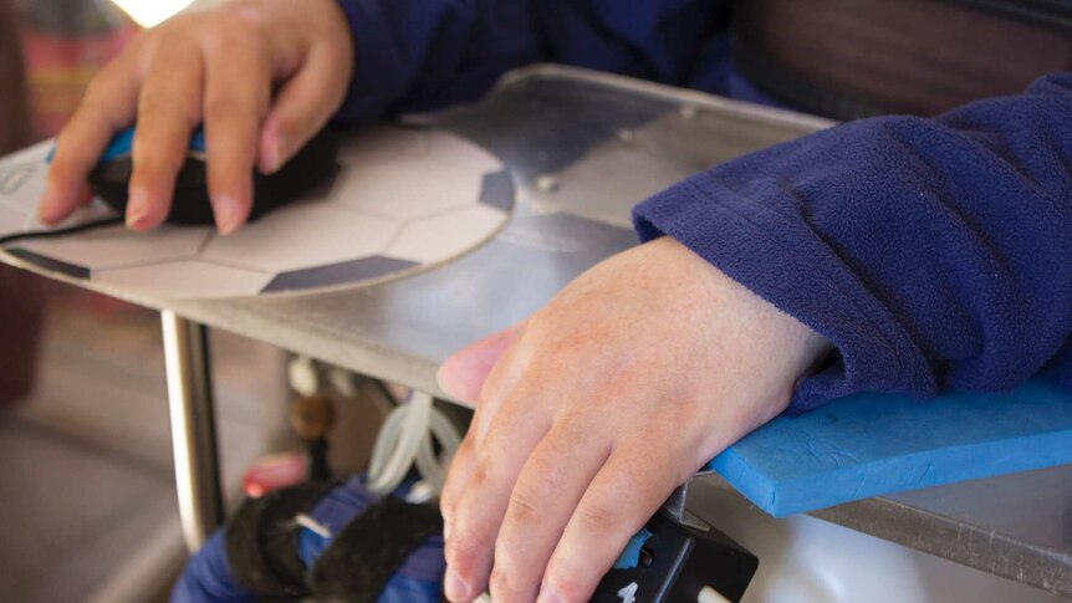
**Question:** Camera distance of the computer mouse located at x=195, y=178 in cm?
**Answer:** 72.2

**Question:** the camera and the surface at x=776, y=32 less than 190 centimetres apart?
**Answer:** Yes.

**Question:** Am I right that the surface at x=369, y=239 is closer to the camera than the surface at x=881, y=158, or not?
**Answer:** No.

**Question:** the depth at the surface at x=368, y=128 in cm?
**Answer:** 84.3

**Question:** What's the spatial distance between the computer mouse located at x=195, y=178 and the surface at x=776, y=32 in cm?
**Answer:** 31.0

**Question:** how far between the surface at x=368, y=128 and the surface at x=881, y=158
Give it in cm.
**Answer:** 31.5

